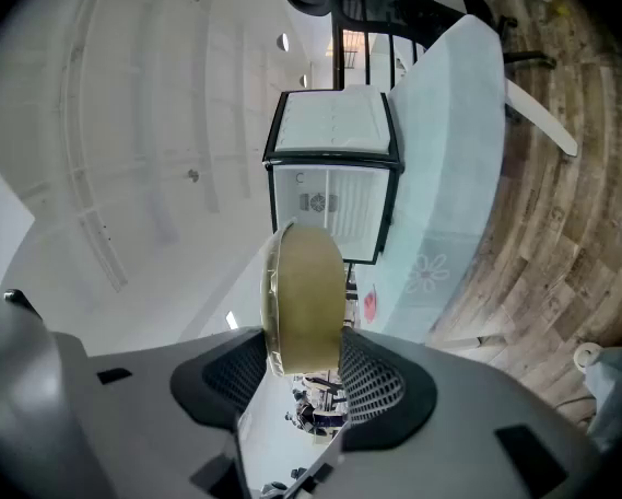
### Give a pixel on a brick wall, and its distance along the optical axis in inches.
Not found

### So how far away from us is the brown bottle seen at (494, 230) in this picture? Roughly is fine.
Brown bottle not visible

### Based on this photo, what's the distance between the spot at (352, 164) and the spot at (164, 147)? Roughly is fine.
99 in

